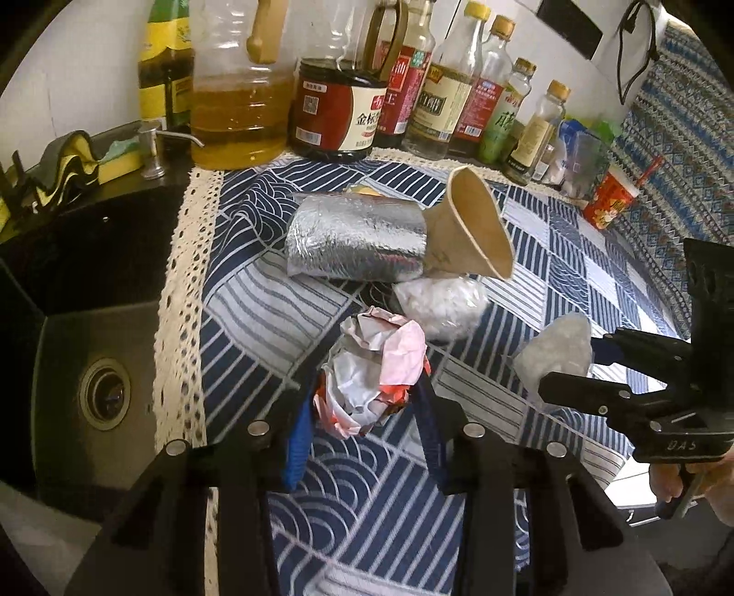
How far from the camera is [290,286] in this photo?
0.187 meters

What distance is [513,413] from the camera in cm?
17.1

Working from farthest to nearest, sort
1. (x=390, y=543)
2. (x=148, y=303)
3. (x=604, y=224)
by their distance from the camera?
1. (x=604, y=224)
2. (x=148, y=303)
3. (x=390, y=543)

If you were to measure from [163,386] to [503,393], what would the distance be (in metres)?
0.219

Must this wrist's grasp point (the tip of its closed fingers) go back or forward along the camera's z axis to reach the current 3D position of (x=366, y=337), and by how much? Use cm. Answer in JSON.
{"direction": "back", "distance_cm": 2.5}

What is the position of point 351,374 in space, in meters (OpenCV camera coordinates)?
(-0.006, 0.024, 0.099)

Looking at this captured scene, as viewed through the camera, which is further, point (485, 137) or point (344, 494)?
point (485, 137)

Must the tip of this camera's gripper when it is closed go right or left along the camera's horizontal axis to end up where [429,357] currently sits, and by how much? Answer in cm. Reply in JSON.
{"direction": "right", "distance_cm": 4.0}

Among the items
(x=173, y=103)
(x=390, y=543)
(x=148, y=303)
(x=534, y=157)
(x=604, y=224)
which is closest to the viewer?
(x=390, y=543)

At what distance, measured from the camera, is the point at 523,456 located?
2.62 inches

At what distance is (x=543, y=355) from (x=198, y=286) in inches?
8.39

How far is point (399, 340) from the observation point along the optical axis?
0.103 metres

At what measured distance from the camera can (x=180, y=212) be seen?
19.8 cm

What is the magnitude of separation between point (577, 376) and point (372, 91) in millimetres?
297

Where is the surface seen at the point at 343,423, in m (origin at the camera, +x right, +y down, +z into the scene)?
(-0.009, 0.043, 0.097)

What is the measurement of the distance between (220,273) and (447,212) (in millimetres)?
146

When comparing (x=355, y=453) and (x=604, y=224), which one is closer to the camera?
(x=355, y=453)

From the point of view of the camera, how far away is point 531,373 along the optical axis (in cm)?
13.5

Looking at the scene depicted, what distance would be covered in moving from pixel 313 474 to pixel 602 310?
1.207 feet

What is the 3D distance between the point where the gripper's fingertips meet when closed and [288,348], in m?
0.058

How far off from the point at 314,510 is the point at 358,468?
33 mm

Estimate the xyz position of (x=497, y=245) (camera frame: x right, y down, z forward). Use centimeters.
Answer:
(9.0, -4.3, 18.0)

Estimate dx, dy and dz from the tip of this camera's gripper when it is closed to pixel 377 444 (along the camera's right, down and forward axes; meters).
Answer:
(0.005, 0.042, 0.013)

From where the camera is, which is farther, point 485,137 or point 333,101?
point 485,137

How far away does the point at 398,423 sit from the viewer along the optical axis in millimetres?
153

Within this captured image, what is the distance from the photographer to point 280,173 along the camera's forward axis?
25.5cm

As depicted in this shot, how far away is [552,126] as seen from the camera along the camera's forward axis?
1.009 ft
